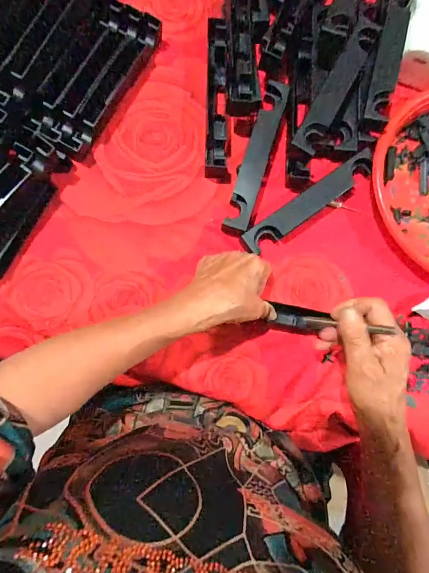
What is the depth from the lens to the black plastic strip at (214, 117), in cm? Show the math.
Edge pixels: (217, 18), (217, 178)
Physical size parallel to the image plane ≈ 19.9 cm
Size in pixels = 178 − 18 = 160 px
Focal length ≈ 340 px
Depth = focal length × physical size ÷ size in pixels = 340 × 19.9 ÷ 160 = 42.3 cm
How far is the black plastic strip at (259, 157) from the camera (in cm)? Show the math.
Edge pixels: (278, 82), (233, 233)
Physical size parallel to the image plane ≈ 19.1 cm
Size in pixels = √((278 − 233)² + (233 − 82)²) = 158 px
Depth = focal length × physical size ÷ size in pixels = 340 × 19.1 ÷ 158 = 41.1 cm
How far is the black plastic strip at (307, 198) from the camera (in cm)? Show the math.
Edge pixels: (246, 247), (371, 159)
Physical size parallel to the image plane ≈ 18.4 cm
Size in pixels = √((371 − 246)² + (247 − 159)²) = 153 px
Depth = focal length × physical size ÷ size in pixels = 340 × 18.4 ÷ 153 = 40.9 cm
